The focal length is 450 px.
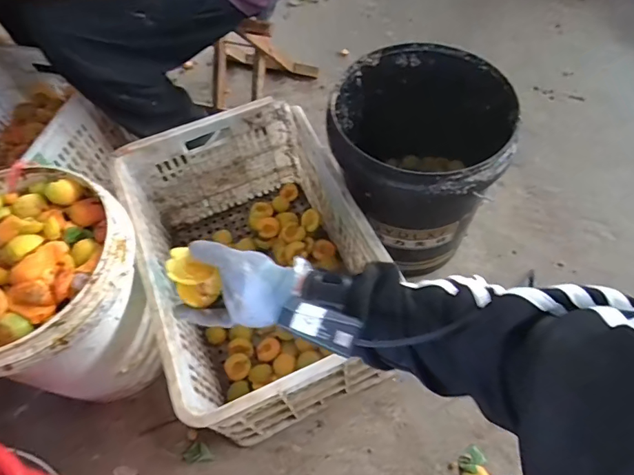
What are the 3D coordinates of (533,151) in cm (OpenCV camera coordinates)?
(55.8, -22.3, 113.9)

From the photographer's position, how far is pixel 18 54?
1087mm

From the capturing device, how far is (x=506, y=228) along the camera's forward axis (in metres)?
1.05

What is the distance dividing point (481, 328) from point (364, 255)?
40.9 cm

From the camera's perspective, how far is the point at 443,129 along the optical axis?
952 mm

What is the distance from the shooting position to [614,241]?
1.01m

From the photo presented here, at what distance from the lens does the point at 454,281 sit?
396 mm

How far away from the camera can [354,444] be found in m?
0.81

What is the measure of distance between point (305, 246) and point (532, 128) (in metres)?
0.67

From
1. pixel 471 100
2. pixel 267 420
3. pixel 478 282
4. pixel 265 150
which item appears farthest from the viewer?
pixel 265 150

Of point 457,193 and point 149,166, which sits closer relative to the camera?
point 457,193

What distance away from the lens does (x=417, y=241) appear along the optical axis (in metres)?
0.82

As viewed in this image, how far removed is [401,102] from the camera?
94.1 cm

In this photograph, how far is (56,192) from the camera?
738mm

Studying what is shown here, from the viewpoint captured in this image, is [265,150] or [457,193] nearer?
[457,193]

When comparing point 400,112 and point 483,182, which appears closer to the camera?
point 483,182

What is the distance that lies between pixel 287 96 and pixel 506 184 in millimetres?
653

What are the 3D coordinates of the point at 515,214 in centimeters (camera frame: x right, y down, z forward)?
(47.4, -5.5, 106.2)

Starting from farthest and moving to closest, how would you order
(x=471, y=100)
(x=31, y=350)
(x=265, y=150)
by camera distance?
(x=265, y=150)
(x=471, y=100)
(x=31, y=350)

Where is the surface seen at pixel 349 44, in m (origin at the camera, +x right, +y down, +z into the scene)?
(0.111, -0.659, 1.543)

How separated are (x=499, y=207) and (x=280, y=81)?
695 millimetres

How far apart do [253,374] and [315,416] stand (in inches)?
5.43

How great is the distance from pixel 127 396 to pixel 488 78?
88.7 centimetres
